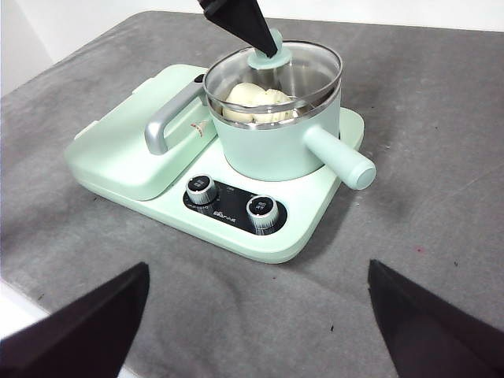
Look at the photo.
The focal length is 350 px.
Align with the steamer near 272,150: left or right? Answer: Right, judging by the image.
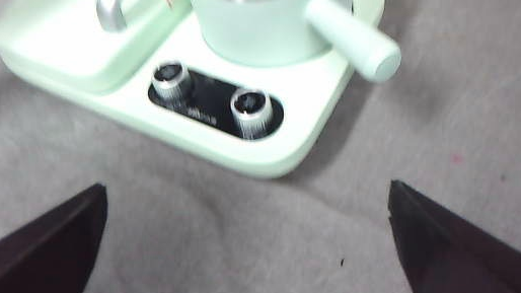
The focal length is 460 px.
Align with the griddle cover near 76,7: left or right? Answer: Left, judging by the image.
